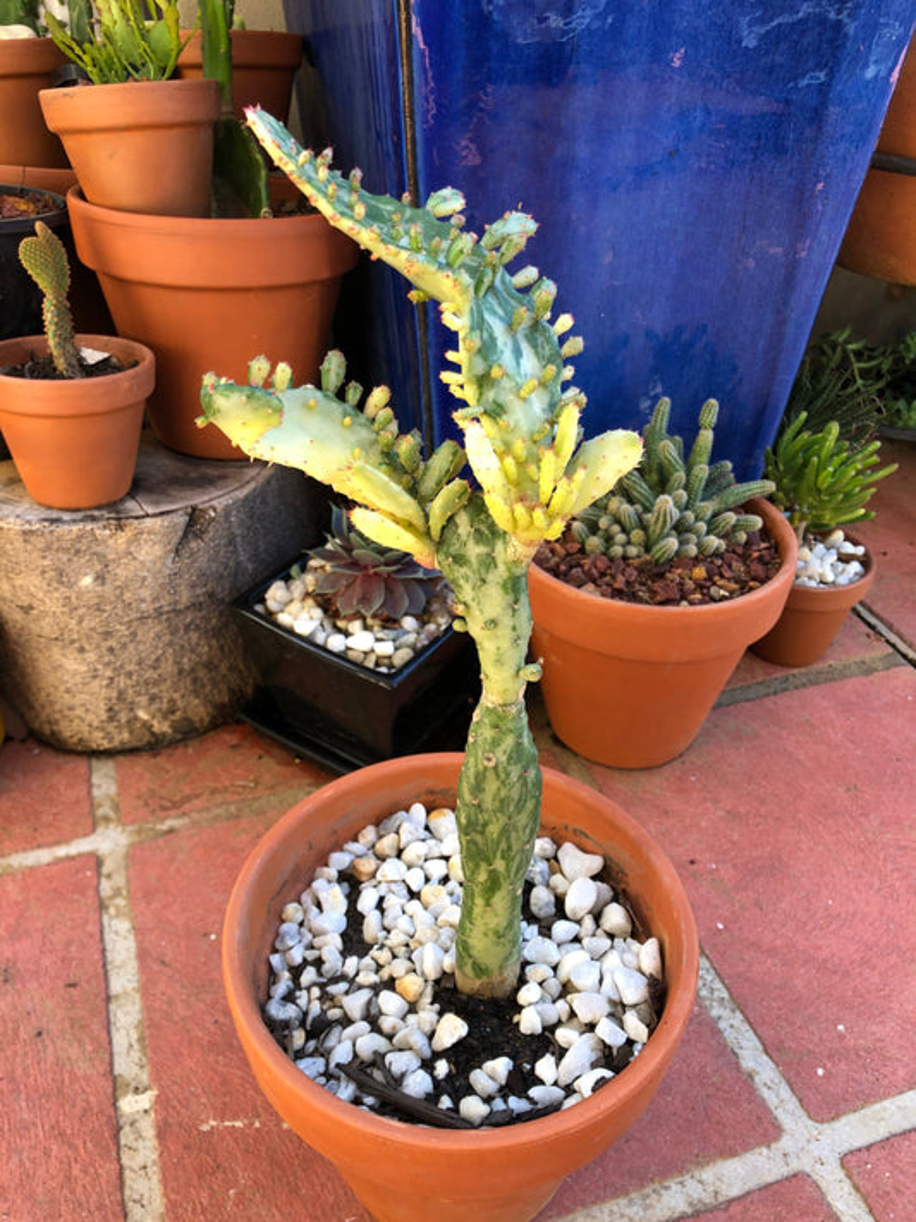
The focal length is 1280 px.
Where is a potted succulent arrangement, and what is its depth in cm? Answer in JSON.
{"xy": [655, 598], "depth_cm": 79.6}
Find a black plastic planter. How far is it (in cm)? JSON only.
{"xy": [354, 695], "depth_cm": 80.5}
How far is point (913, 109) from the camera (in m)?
0.94
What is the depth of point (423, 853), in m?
0.69
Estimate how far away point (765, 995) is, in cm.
72.8
